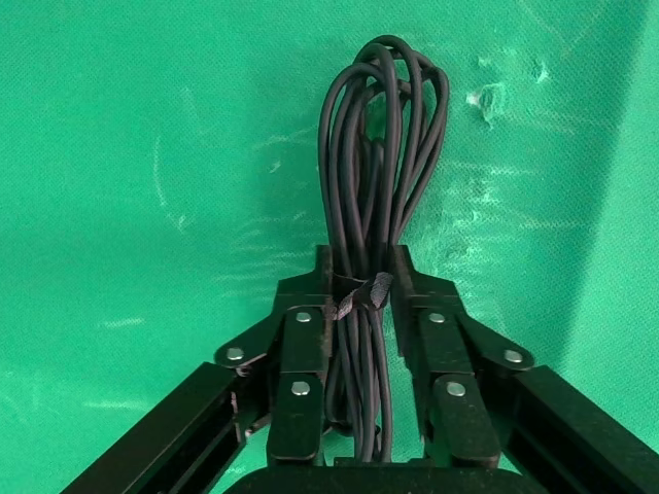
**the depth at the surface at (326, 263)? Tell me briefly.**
From the lens, the surface at (326, 263) is about 15.2 cm away.

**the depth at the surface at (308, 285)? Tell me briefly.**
From the lens, the surface at (308, 285) is about 14.2 cm away.

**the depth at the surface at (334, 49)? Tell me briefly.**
From the lens, the surface at (334, 49) is about 17.0 cm away.

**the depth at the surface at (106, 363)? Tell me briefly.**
From the lens, the surface at (106, 363) is about 20.7 cm away.

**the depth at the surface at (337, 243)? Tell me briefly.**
From the lens, the surface at (337, 243) is about 16.3 cm away.

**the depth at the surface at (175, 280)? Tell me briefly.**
From the lens, the surface at (175, 280) is about 19.5 cm away.

